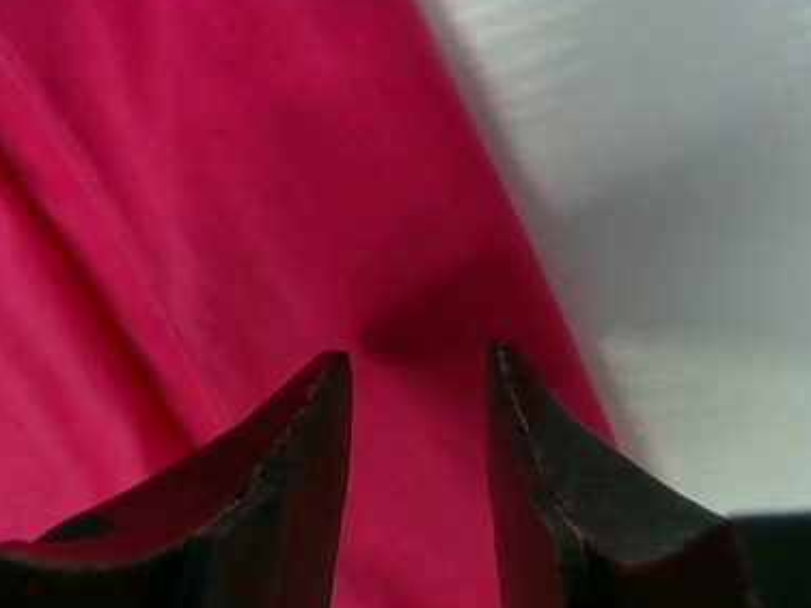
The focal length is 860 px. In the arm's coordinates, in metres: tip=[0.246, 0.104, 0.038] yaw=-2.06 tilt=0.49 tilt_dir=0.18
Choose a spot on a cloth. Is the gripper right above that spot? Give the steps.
Cloth: pixel (113, 141)
Where the gripper would land: (432, 340)
Error right in the picture ~ -0.059 m
Error up in the picture ~ 0.034 m
Picture right, in the arm's axes = (cos(yaw), sin(yaw)) = (cos(-2.06), sin(-2.06)) = (-0.470, -0.883)
Picture up, in the arm's axes = (-sin(yaw), cos(yaw)) = (0.883, -0.470)
Move = error right * picture right + error up * picture up = -0.059 * (-0.470, -0.883) + 0.034 * (0.883, -0.470) = (0.058, 0.036) m
Goal = tip + move = (0.246, 0.104) + (0.058, 0.036) = (0.304, 0.140) m
Length of the move = sqrt(0.058**2 + 0.036**2) = 0.068 m
Lined up (within 0.02 m)? 0.068 >= 0.02, so no
